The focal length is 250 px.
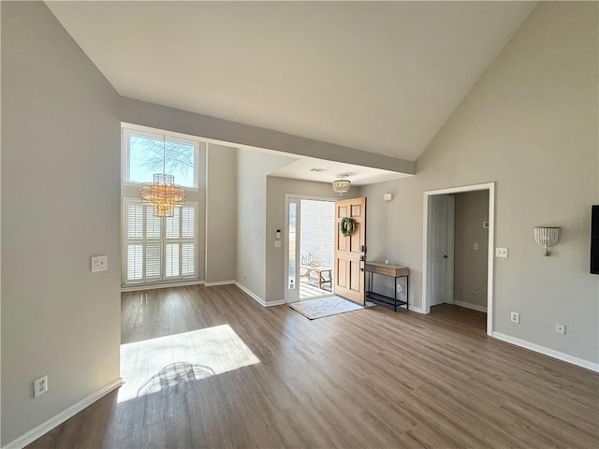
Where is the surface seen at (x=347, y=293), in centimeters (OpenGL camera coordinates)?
(105, -150, -536)

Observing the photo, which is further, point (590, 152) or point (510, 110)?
point (510, 110)

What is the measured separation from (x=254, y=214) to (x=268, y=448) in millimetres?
4289

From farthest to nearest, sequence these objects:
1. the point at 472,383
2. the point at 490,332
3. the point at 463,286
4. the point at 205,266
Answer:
the point at 205,266 > the point at 463,286 > the point at 490,332 > the point at 472,383

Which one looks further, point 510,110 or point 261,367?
point 510,110

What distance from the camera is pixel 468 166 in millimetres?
3844

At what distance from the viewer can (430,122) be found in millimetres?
3959

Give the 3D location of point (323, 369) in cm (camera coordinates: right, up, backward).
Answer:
(26, -159, -271)

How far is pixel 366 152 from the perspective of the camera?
4.04 metres

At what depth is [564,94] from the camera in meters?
2.93

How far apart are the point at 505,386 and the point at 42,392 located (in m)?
3.95

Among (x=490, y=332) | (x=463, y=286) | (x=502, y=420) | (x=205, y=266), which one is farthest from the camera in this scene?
(x=205, y=266)

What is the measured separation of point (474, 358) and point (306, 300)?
3.01m

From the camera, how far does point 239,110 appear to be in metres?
2.82

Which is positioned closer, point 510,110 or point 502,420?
point 502,420

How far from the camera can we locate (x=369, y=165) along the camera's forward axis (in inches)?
160

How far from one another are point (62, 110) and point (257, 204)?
3.56 meters

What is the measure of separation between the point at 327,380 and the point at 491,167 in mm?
3635

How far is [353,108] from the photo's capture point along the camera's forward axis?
322 cm

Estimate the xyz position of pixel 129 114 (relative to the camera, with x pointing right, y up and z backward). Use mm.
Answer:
(-1675, 1085, -2430)

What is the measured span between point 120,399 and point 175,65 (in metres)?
3.05

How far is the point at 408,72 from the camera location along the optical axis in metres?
3.02

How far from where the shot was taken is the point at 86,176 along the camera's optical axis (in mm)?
2104
